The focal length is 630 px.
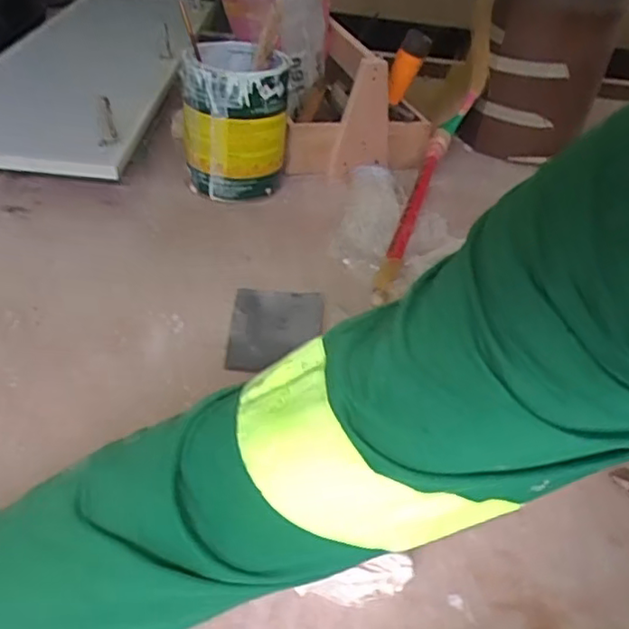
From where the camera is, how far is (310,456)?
246 mm

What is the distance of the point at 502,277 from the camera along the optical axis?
8.64 inches

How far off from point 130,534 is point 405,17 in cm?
165.2

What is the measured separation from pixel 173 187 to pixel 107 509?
2.661ft

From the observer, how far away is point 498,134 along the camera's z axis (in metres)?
1.176

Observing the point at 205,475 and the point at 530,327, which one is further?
the point at 205,475

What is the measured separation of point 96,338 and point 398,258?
0.398 m

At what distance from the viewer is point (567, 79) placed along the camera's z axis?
1.117 meters

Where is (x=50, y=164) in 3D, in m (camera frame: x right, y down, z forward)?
(-0.391, -0.221, 0.926)

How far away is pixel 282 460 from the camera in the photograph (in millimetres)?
251

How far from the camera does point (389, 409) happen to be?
234 millimetres

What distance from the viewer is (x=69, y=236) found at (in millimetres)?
876

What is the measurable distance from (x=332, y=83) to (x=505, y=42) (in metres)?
0.310

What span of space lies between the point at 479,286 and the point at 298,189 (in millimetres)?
841

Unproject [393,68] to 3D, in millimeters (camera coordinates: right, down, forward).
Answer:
(133, -415, 1056)

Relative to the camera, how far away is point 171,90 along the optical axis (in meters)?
1.311

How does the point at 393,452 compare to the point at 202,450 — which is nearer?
the point at 393,452

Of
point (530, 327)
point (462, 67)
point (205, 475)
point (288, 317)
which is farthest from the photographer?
point (462, 67)

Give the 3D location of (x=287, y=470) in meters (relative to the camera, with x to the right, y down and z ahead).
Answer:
(-0.011, 0.063, 0.251)

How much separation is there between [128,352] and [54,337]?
8.5 centimetres

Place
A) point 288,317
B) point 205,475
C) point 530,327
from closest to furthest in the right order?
point 530,327 → point 205,475 → point 288,317

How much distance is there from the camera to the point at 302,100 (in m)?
1.096

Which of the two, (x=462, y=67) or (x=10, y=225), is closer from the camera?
(x=10, y=225)
